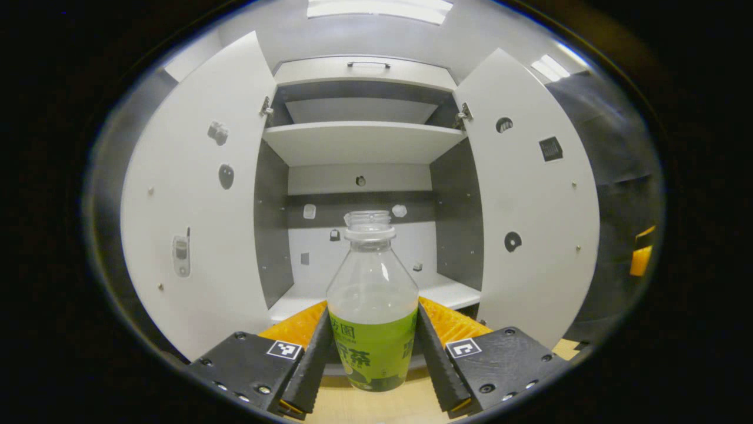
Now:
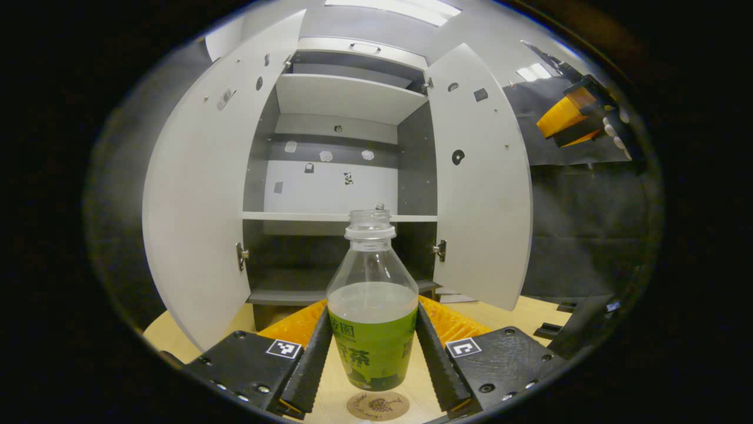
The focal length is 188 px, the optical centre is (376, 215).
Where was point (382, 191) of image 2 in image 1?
[420, 251]
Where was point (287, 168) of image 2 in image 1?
[311, 236]
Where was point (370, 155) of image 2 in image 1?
[403, 211]
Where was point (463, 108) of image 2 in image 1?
[522, 166]
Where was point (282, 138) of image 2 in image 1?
[297, 202]
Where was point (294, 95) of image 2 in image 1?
[298, 148]
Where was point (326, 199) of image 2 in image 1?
hidden
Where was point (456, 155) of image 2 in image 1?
[511, 235]
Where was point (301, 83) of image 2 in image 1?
[302, 136]
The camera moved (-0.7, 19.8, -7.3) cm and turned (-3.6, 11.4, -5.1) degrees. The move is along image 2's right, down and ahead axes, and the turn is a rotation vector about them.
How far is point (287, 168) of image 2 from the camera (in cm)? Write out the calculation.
Same point in image 1: (311, 236)
Lens distortion: too large to triangulate
Depth ≈ 56.4 cm
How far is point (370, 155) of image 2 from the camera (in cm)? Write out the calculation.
Same point in image 1: (403, 211)
Lens distortion: too large to triangulate
Depth ≈ 67.7 cm
